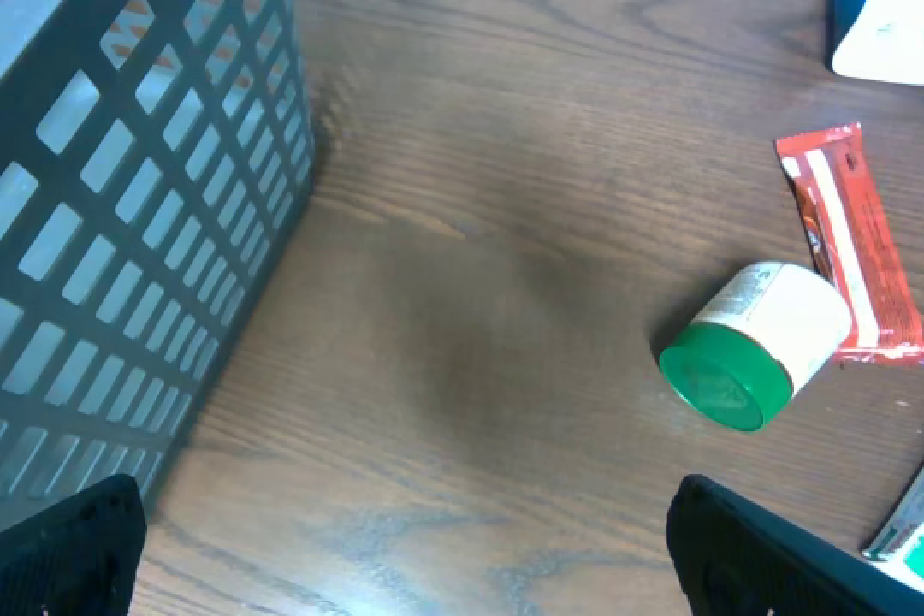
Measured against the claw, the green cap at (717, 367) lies right.
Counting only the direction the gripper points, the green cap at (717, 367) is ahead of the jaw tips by 7.3 inches.
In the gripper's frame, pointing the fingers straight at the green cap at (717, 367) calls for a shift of 6.8 inches right and 3.5 inches down.
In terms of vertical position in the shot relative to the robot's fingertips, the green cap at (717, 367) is further up.
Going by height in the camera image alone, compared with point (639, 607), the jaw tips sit higher.
